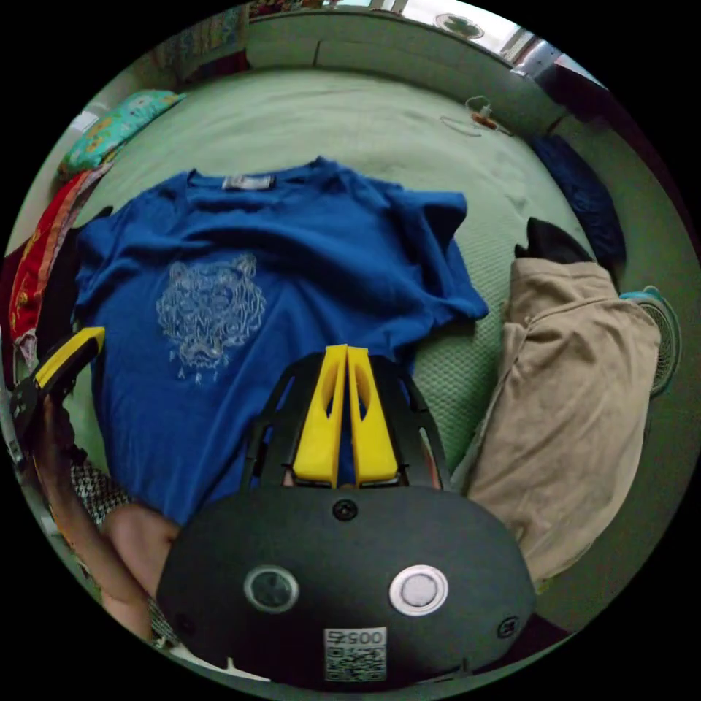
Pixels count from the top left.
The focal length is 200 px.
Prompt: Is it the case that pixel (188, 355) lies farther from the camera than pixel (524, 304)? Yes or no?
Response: yes

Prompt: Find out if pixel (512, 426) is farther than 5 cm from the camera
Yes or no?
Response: yes

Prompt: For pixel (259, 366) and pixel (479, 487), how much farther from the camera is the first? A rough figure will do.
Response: 8 cm

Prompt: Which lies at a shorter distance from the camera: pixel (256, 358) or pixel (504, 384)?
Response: pixel (504, 384)

